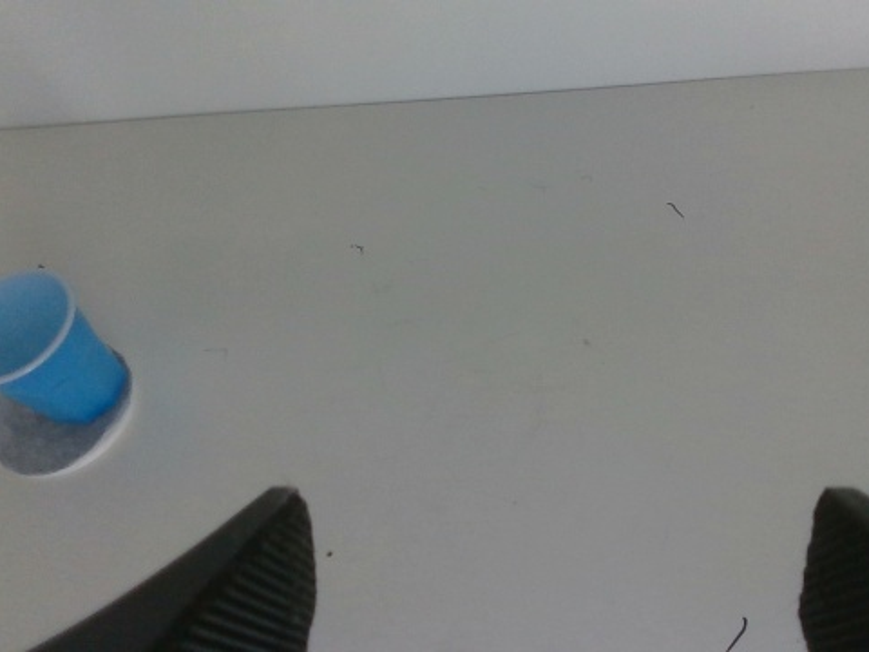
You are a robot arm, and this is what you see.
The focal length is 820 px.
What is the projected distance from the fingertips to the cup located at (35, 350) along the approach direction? Estimated 306 millimetres.
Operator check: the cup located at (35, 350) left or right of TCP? Left for the cup located at (35, 350).
